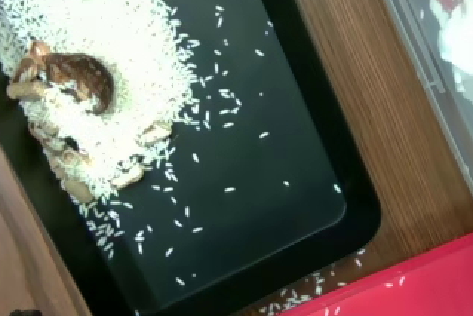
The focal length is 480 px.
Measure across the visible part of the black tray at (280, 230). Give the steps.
Physical size ≈ 19.3 cm
Edge pixels: (6, 150), (295, 6)
Size in pixels = √((295 − 6)² + (150 − 6)²) = 323 px
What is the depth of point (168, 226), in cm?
32.5
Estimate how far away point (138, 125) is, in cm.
31.4
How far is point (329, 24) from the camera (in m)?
0.336
